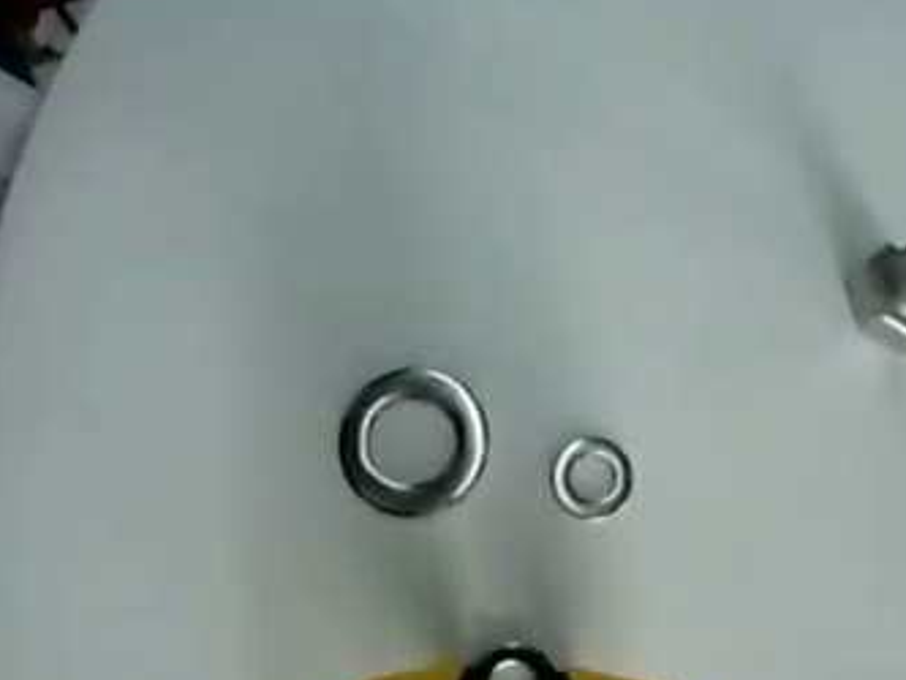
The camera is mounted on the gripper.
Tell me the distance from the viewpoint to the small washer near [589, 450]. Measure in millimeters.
132 millimeters
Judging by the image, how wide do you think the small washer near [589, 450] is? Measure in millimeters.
18 millimeters
